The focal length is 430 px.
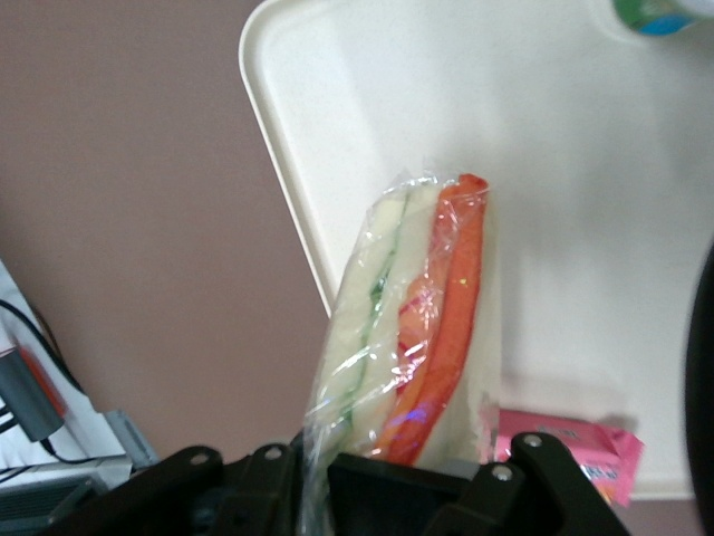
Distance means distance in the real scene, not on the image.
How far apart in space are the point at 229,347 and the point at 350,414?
25.5 cm

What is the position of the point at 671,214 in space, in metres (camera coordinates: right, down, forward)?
(0.176, -0.030, 0.242)

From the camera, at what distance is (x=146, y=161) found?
31.3 cm

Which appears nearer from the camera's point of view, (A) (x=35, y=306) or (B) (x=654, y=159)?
(B) (x=654, y=159)

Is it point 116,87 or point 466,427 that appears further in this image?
point 116,87

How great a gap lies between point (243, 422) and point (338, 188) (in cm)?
23.7

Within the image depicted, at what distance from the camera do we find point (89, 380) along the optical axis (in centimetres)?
41.5

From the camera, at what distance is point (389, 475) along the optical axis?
98mm

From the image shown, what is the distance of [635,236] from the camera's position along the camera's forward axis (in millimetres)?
251

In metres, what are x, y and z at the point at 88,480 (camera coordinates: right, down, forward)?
(-0.302, 0.235, 0.471)

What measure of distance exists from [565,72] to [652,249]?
11.5 centimetres

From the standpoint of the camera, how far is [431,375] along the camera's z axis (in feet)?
0.436

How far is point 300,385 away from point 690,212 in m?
0.292

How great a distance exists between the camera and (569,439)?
28.6cm

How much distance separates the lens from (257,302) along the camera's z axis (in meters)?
0.335

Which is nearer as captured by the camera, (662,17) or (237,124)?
(662,17)

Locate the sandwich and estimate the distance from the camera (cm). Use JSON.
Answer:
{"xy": [418, 324], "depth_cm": 14.6}

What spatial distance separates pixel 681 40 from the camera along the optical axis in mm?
212

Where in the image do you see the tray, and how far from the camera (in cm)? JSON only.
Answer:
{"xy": [580, 223], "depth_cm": 25.6}
